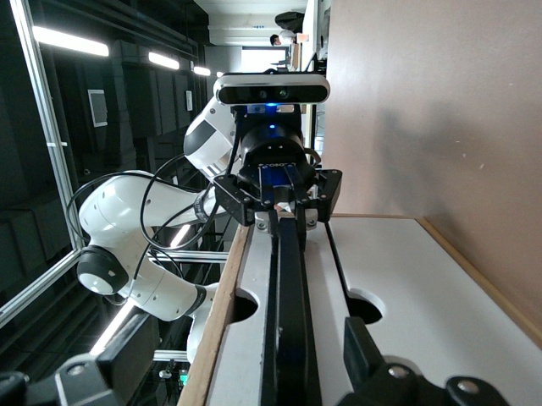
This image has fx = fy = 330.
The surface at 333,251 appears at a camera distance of 285 mm.
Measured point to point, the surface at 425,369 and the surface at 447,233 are 189 mm apart.
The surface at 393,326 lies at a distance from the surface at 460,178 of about 175 mm.
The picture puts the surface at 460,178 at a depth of 298 mm.
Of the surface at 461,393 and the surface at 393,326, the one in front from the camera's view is the surface at 461,393.
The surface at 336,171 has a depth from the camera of 328 mm.
